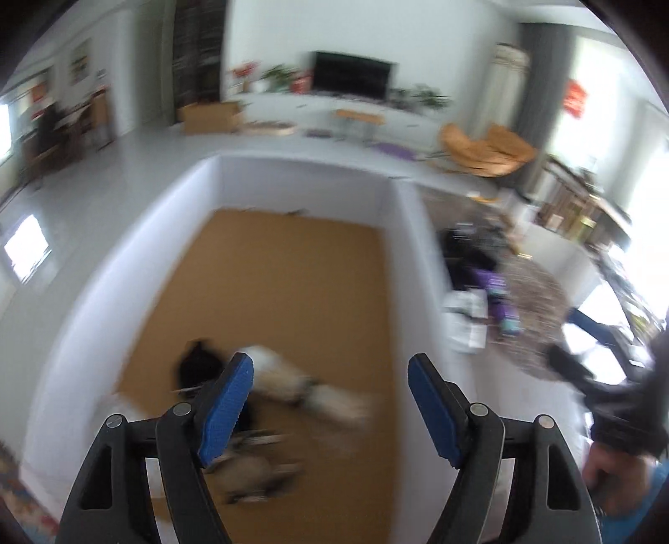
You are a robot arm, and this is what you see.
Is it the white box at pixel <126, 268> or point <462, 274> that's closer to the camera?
The white box at pixel <126, 268>.
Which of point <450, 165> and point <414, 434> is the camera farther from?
Point <450, 165>.
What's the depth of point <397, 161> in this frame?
219.2 cm.
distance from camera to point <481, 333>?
30.6 cm.
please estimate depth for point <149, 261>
26.4 cm.
